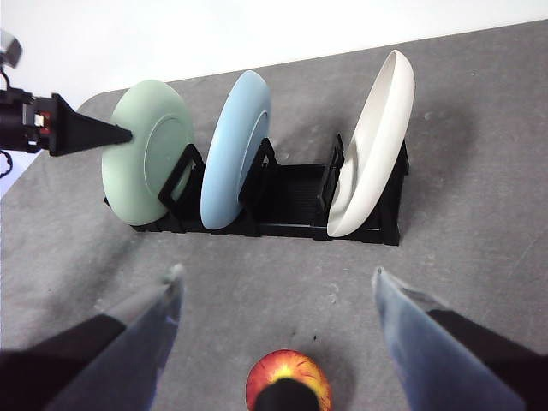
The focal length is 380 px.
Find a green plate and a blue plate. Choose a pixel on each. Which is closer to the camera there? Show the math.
Green plate: at (138, 166), depth ≈ 47.7 cm
Blue plate: at (244, 120), depth ≈ 39.8 cm
Depths: 39.8 < 47.7
Answer: blue plate
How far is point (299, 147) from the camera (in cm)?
60.4
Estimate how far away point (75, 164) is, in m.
0.817
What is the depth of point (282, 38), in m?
0.744
